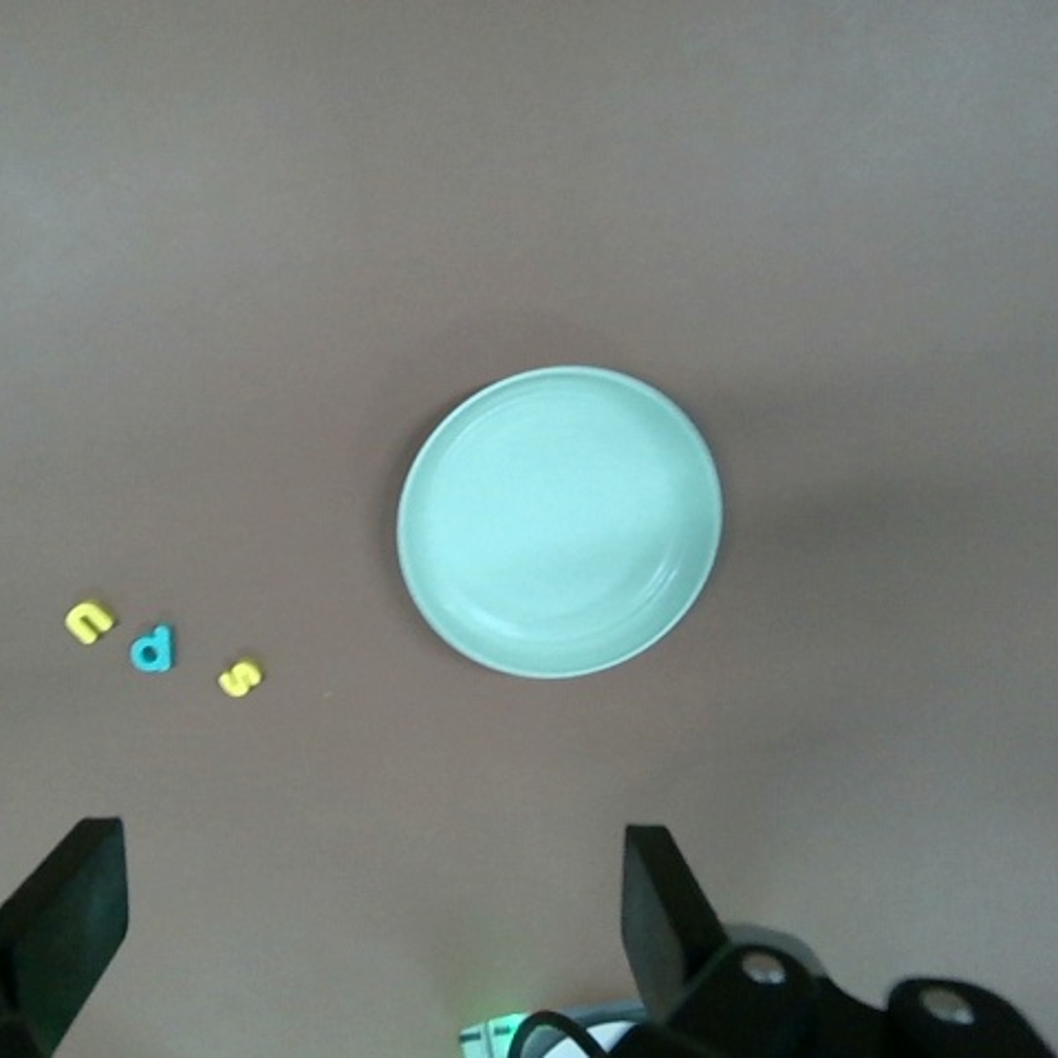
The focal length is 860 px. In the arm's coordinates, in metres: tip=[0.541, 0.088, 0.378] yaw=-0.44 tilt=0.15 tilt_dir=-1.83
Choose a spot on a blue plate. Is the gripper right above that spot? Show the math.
Blue plate: at (558, 530)
Spot straight below the gripper: (398, 468)
Error right in the picture ≈ 0.102 m
Error up in the picture ≈ -0.041 m
Picture right, in the arm's axes = (cos(yaw), sin(yaw)) = (cos(-0.44), sin(-0.44)) = (0.905, -0.426)
Picture up, in the arm's axes = (-sin(yaw), cos(yaw)) = (0.426, 0.905)
Move = error right × picture right + error up × picture up = 0.102 × (0.905, -0.426) + (-0.041) × (0.426, 0.905) = (0.075, -0.081) m
Target = tip + move = (0.541, 0.088) + (0.075, -0.081) = (0.616, 0.007) m
Distance to move = √(0.075² + (-0.081)²) = 0.110 m
Lined up (within 0.02 m)? 0.110 ≥ 0.02, so no
